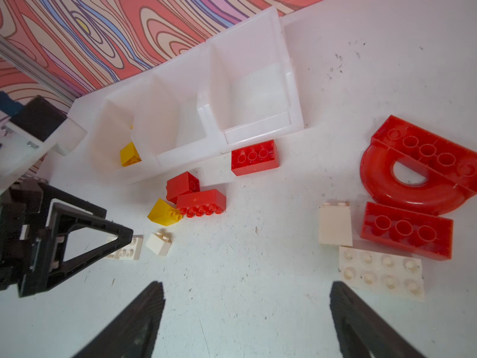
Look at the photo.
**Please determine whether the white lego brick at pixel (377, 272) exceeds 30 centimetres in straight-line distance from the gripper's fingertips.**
no

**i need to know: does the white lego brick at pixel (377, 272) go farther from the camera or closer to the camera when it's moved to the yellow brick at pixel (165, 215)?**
farther

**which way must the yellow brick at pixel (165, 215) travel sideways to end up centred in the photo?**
right

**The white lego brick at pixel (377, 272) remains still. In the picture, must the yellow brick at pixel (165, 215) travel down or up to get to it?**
down

